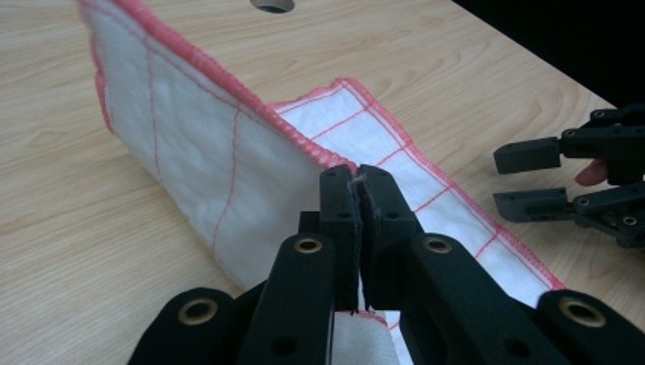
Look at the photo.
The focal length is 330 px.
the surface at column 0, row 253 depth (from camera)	16.7 cm
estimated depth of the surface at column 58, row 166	20.2 cm
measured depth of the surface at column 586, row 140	21.3 cm
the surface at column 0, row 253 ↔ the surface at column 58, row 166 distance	5.7 cm
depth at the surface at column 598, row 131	21.1 cm
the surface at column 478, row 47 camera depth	39.1 cm
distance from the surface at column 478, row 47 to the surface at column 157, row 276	40.7 cm
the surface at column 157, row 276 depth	17.5 cm
